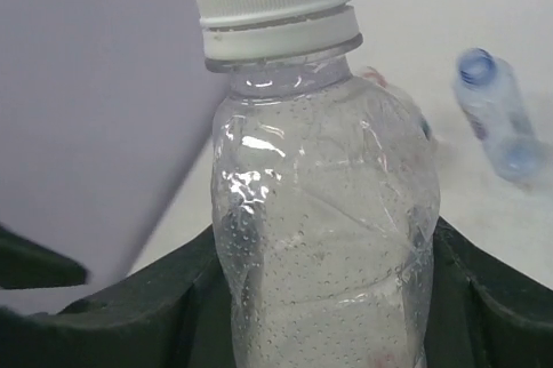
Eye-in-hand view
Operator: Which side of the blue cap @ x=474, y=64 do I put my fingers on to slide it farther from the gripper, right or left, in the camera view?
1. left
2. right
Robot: 1
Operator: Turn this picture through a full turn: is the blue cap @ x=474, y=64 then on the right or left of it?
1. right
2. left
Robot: 1
